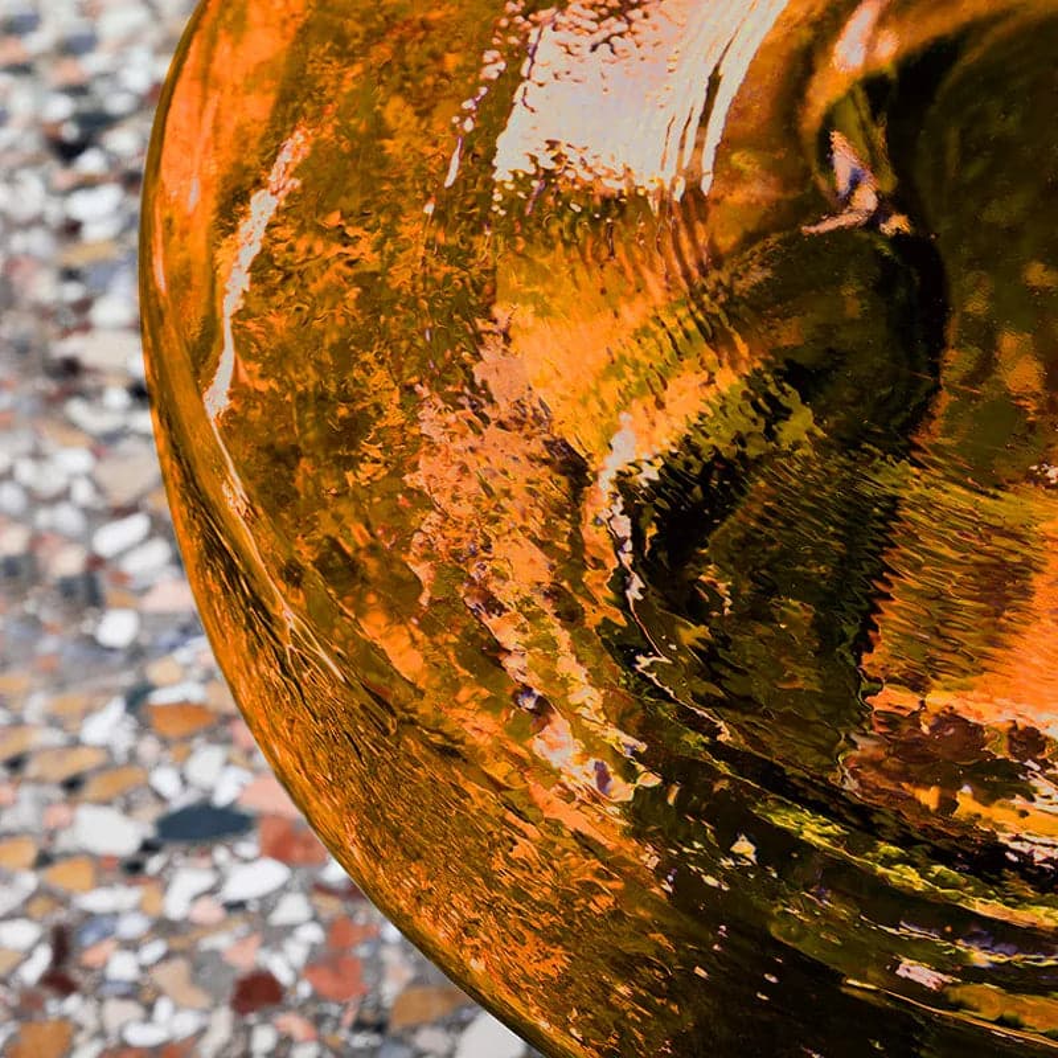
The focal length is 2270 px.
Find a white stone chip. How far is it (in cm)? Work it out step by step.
Pixel: (254, 881)
Opposite edges: (221, 894), (287, 866)
Apparent size = √((287 − 221)² + (894 − 866)²) = 72 px
Real size ≈ 1.1 cm
Depth = focal length × real size ÷ apparent size = 2270 × 1.1 ÷ 72 = 34.7 cm
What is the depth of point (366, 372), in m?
0.22
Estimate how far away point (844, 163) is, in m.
0.23
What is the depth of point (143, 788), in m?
0.36
